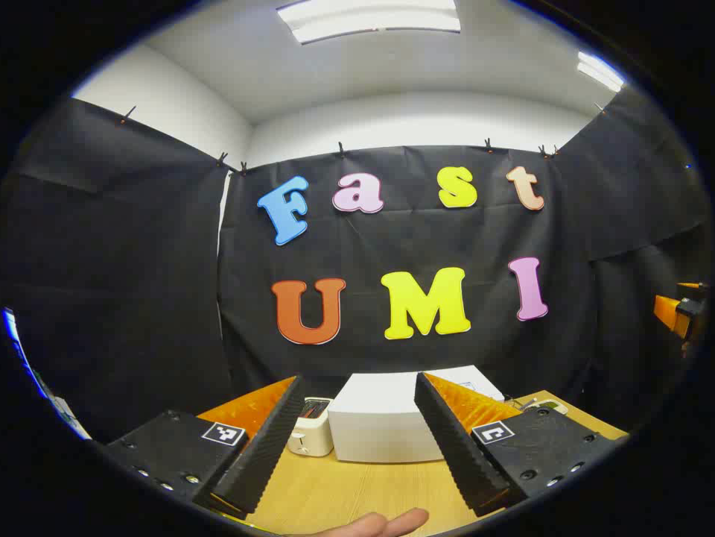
What's the 3D distance the spot at pixel 408,217 to the spot at pixel 525,353?

816 millimetres

The spot at pixel 368,266: more than 600 millimetres from the lens or not?

yes

How far is the spot at pixel 529,378 from me, looking through this camera?

702 millimetres

distance from camera to the spot at pixel 422,177?

964 millimetres

Tell me how far into the scene the spot at pixel 545,365 sits, measured from the camera.

696 millimetres

At what distance from the camera does the spot at pixel 408,217 appear?

940 millimetres

How far apart are the spot at pixel 529,378 and the spot at pixel 553,215 in real space, point to point?

847 millimetres

